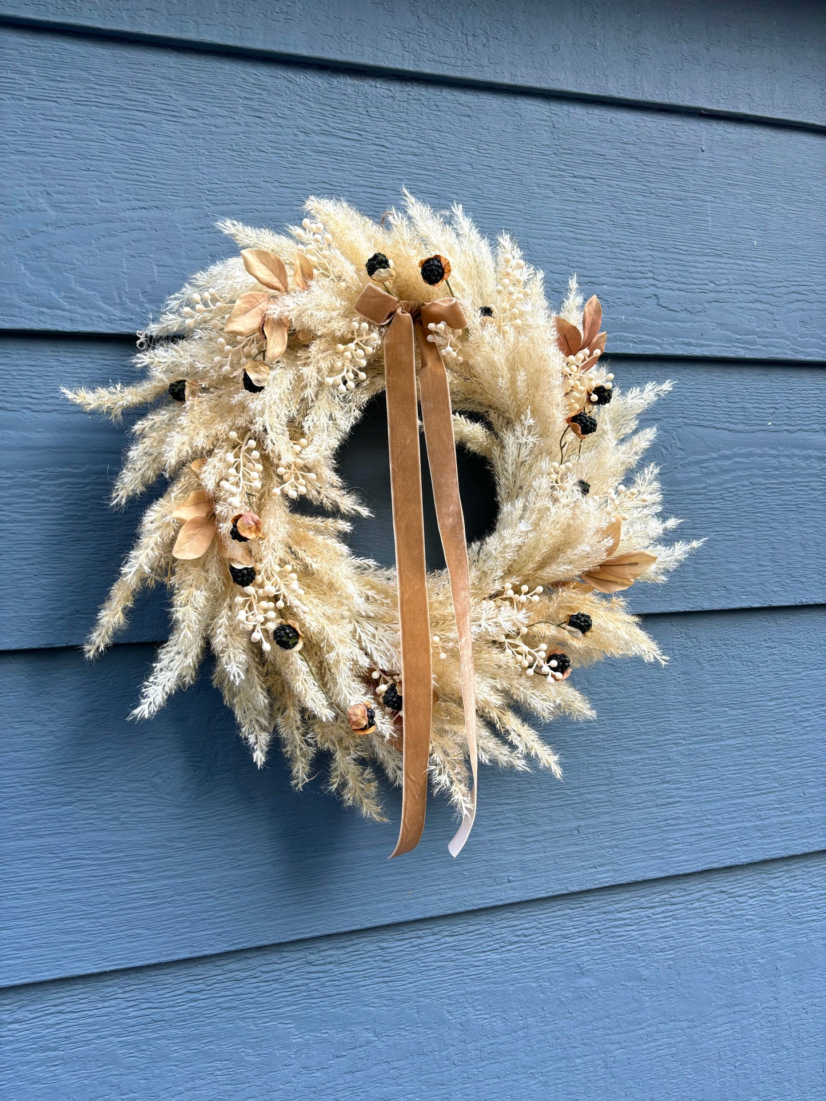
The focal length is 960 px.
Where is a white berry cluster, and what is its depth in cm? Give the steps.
Location: (264, 605)
Edges: (250, 637), (290, 571)
Apparent size = √((290 - 250)² + (637 - 571)²) = 77 px
True size ≈ 5.3 cm
Depth = focal length · true size / apparent size = 960 · 5.3 / 77 = 66.1 cm
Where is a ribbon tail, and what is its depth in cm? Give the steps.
Location: (411, 575)
Edges: (402, 311), (415, 844)
Apparent size = √((415 - 402)² + (844 - 311)²) = 533 px
True size ≈ 37.1 cm
Depth = focal length · true size / apparent size = 960 · 37.1 / 533 = 66.8 cm
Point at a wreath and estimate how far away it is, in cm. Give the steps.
Location: (291, 499)
Edges: (308, 204), (463, 843)
Apparent size = √((463 - 308)² + (843 - 204)²) = 658 px
True size ≈ 47.5 cm
Depth = focal length · true size / apparent size = 960 · 47.5 / 658 = 69.3 cm
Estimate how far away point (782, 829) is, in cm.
90.4
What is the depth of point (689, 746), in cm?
87.8
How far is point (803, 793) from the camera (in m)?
0.912
